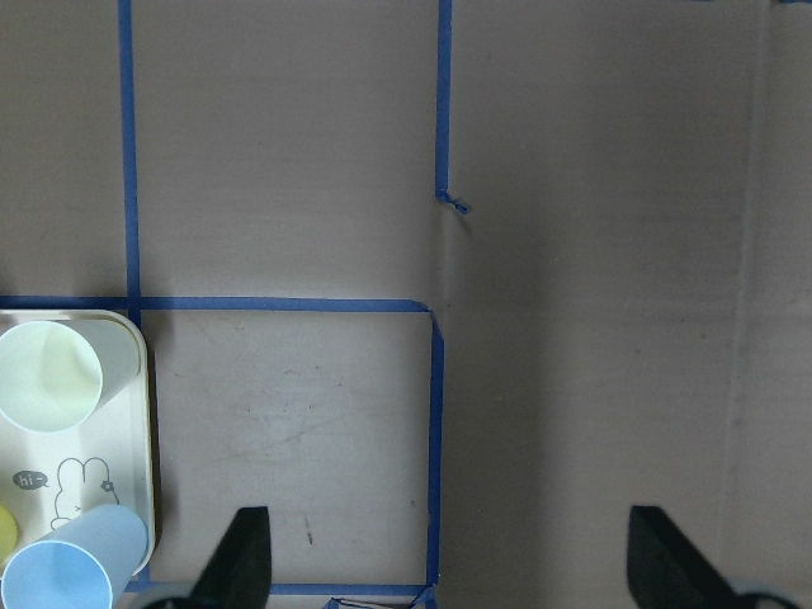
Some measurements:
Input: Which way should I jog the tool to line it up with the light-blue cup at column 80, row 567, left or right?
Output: left
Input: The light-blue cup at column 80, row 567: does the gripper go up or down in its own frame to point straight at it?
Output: down
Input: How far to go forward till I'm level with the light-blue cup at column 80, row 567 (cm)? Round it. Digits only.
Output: 28
